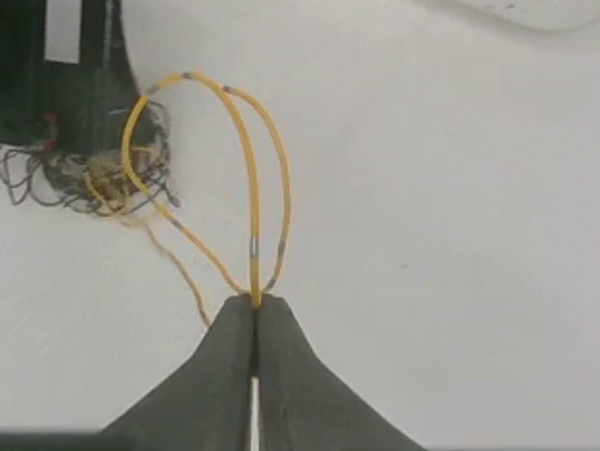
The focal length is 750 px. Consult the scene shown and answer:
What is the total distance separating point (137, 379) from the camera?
1.535 feet

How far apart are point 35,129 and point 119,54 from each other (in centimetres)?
6.4

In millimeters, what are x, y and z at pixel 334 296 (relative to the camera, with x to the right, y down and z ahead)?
(22, 46, 488)

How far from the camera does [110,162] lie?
0.46m

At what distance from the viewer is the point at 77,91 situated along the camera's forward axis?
1.317ft

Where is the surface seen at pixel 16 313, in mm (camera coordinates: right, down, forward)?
(-186, 58, 479)

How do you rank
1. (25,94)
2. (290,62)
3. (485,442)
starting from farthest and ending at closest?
(290,62) → (485,442) → (25,94)

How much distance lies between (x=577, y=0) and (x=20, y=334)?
419mm

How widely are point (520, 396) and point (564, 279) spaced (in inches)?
3.27

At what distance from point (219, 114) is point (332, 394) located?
1.479ft

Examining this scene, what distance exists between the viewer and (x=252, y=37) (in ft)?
1.80

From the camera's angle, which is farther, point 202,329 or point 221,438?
point 202,329

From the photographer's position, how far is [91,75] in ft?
1.30

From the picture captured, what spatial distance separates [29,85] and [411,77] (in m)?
0.27

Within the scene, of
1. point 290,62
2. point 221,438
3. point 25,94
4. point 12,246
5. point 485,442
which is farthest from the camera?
point 290,62

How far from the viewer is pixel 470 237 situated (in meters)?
0.50

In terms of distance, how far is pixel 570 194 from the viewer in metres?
0.51

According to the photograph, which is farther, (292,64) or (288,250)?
(292,64)

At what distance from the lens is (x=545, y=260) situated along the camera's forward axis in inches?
19.62

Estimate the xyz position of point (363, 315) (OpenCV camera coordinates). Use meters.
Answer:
(0.040, 0.058, 0.484)

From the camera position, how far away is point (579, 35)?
0.56 meters

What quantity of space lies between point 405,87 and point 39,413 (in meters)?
0.33

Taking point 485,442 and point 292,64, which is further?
point 292,64
